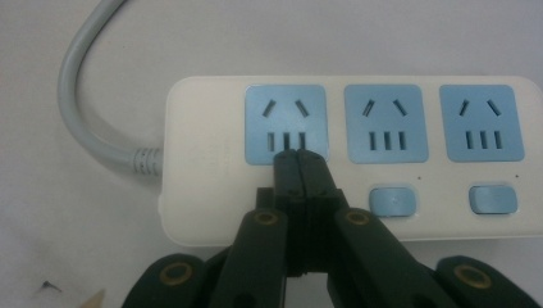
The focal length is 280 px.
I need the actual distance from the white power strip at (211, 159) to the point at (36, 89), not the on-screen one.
~0.107 meters
